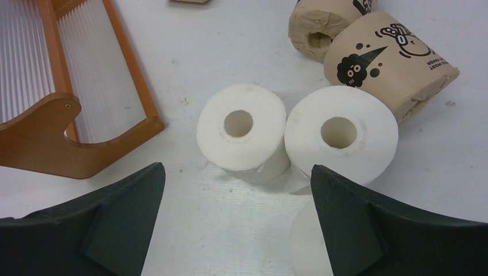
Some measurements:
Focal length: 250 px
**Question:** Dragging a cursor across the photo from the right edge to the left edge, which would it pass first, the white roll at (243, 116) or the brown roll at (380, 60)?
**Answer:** The brown roll

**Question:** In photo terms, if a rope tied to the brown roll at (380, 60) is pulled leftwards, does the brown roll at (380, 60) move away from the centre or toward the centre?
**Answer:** Toward the centre

